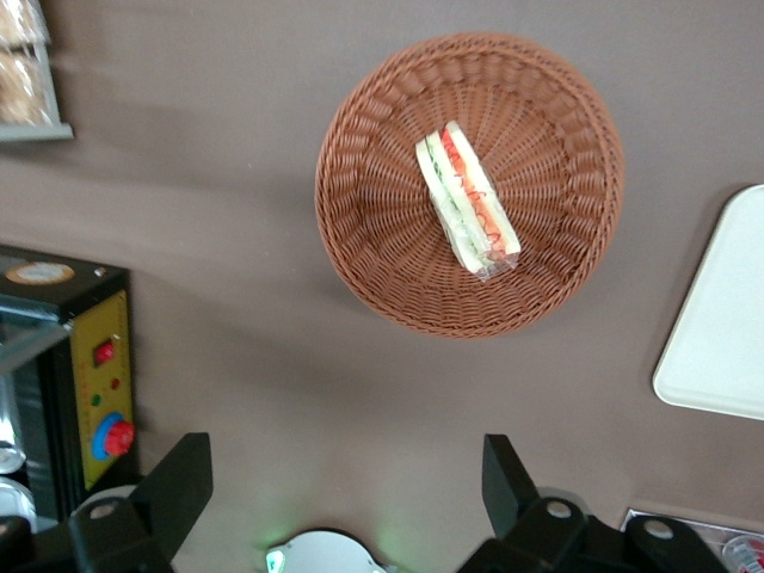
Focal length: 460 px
> Give me the fingertip distance to the basket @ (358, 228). Reply in plain English.
About 36 centimetres.
